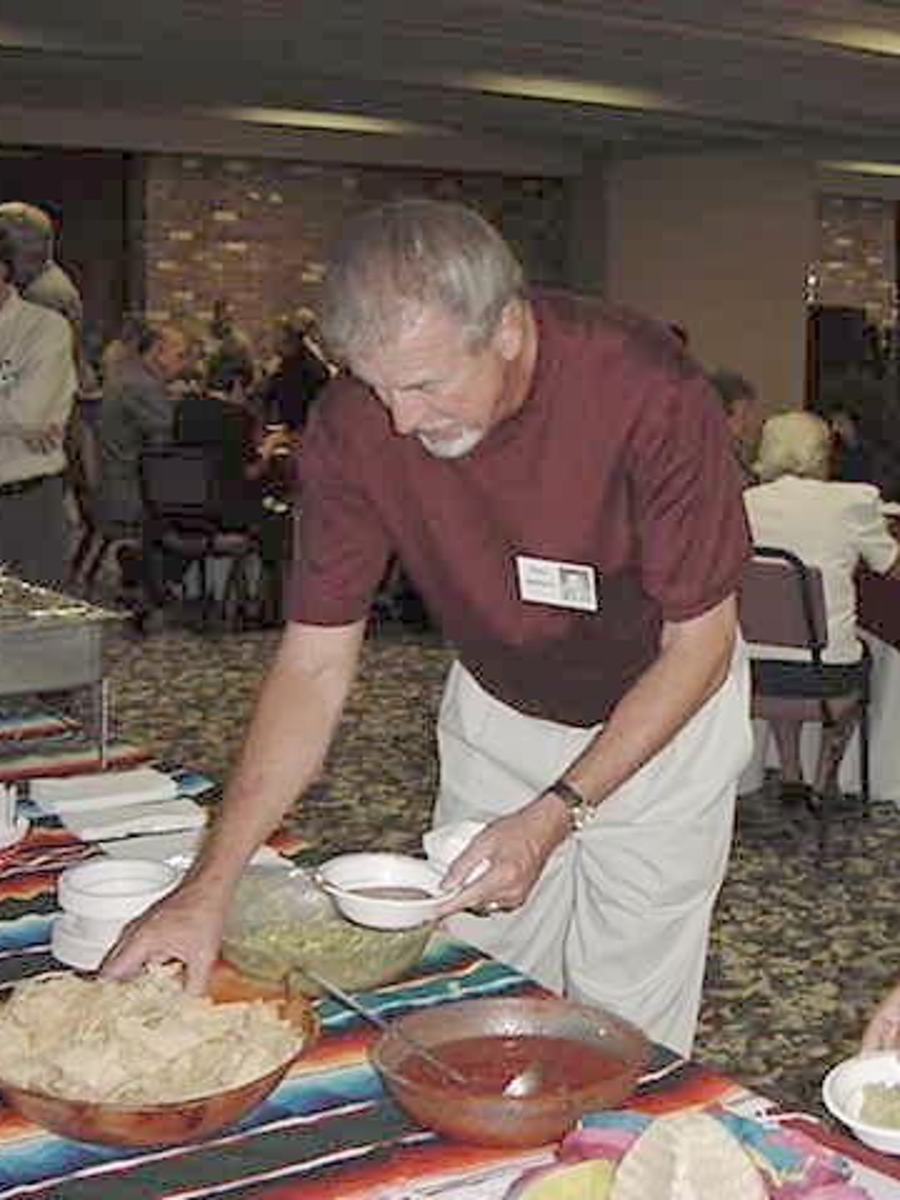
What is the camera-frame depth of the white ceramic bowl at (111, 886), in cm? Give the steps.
Opposite edges: (58, 881), (177, 884)
Physical span across the line of sight: about 10.1 cm
Span in pixels = sqrt((177 - 58)^2 + (884 - 881)^2) = 119 px
Focal length: about 1870 px
Depth = focal length * physical span / span in pixels = 1870 * 10.1 / 119 = 158.7 cm
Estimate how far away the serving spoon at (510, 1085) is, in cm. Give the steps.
Opposite edges: (287, 982), (536, 1090)
Physical span across the line of sight: about 18.3 cm
Span in pixels = sqrt((536 - 287)^2 + (1090 - 982)^2) = 271 px
Depth = focal length * physical span / span in pixels = 1870 * 18.3 / 271 = 126.3 cm
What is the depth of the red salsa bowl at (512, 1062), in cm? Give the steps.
Opposite edges: (371, 1057), (651, 1057)
Physical span across the line of sight: about 19.0 cm
Span in pixels = 651 - 371 = 280 px
Depth = focal length * physical span / span in pixels = 1870 * 19.0 / 280 = 126.9 cm
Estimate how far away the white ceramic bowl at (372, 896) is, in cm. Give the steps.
Opposite edges: (314, 879), (441, 879)
Physical span across the line of sight: about 10.1 cm
Span in pixels = 441 - 314 = 127 px
Depth = focal length * physical span / span in pixels = 1870 * 10.1 / 127 = 148.7 cm
